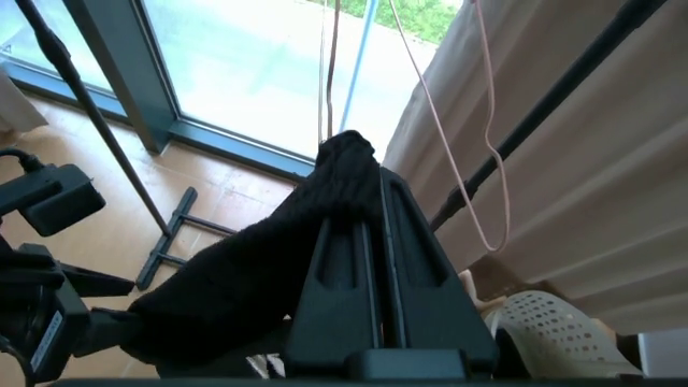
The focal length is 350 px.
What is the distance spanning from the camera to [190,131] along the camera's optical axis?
141.9cm

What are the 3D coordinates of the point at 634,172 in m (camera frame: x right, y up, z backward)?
(0.514, 0.039, -0.603)

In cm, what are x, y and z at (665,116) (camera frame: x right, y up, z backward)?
(46.5, 11.3, -49.2)

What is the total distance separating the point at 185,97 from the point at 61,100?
0.55 m

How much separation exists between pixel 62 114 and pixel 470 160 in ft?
5.23

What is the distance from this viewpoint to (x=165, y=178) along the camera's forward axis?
1.35 meters

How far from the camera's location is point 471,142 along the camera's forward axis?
0.70 meters

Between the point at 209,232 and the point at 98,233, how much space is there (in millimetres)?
372

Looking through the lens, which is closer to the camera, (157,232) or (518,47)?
(518,47)

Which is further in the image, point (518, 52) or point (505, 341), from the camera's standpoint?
point (505, 341)

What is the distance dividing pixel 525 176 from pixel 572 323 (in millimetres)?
615

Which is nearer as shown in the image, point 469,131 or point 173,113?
point 469,131

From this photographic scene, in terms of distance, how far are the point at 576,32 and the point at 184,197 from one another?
126.4 centimetres

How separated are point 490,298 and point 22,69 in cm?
206.5

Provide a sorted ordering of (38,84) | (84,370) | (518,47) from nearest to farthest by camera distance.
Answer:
(518,47), (84,370), (38,84)

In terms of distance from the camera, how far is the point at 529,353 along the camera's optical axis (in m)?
1.18

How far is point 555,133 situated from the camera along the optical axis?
61.1cm

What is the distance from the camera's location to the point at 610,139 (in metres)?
0.56

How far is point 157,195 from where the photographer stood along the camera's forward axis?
4.303 feet

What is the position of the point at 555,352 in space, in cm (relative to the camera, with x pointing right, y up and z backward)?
(68.6, -50.8, -110.9)

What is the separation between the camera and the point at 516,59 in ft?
1.75

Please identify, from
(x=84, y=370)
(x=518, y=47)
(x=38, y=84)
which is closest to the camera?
(x=518, y=47)

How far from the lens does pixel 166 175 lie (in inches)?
53.44
